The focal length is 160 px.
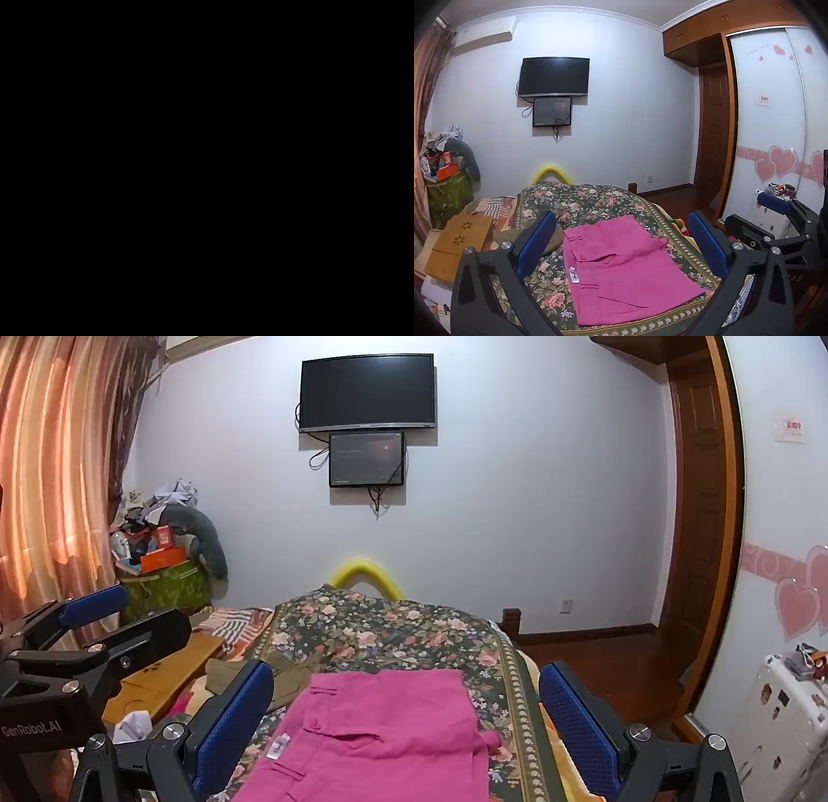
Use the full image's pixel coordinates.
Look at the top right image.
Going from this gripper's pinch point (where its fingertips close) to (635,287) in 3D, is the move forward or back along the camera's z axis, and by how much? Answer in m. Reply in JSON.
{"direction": "forward", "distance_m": 0.186}

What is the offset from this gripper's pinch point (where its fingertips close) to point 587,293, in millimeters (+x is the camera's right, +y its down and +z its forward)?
(-78, 257, 143)

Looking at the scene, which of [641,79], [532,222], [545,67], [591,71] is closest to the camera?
[532,222]

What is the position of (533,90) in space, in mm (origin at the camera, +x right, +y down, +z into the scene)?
(-857, -737, 1237)

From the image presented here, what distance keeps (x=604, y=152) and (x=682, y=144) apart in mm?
1209

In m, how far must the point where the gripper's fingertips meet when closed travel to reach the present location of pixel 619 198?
0.709

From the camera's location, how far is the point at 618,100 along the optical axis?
5.585 ft

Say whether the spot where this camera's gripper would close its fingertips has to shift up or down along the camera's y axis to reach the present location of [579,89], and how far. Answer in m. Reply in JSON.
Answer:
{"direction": "up", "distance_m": 0.809}

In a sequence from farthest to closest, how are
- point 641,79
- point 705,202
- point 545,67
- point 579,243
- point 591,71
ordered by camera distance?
point 705,202
point 641,79
point 591,71
point 545,67
point 579,243

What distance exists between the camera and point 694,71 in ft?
6.705

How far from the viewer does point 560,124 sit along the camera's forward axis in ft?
4.722

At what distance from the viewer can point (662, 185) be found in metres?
2.283

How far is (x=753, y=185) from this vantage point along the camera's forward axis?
3.307 feet

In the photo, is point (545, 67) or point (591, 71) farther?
point (591, 71)

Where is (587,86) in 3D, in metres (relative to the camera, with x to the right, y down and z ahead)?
(-0.355, -0.812, 1.455)

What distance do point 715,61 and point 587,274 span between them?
101.69 inches

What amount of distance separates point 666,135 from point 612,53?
1266 mm

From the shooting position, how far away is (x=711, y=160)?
206.3 centimetres

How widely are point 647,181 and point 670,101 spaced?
3.797 feet

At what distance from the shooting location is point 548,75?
1.260 m

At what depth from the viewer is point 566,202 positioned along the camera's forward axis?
797 millimetres

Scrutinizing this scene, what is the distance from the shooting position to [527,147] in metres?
1.416

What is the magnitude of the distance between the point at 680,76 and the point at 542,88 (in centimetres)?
186.0

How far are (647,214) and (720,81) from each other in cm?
212.9

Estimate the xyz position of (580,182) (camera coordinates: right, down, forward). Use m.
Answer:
(-0.460, 0.177, 1.740)

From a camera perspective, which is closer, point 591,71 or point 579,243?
point 579,243

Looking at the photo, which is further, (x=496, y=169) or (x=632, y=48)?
(x=632, y=48)
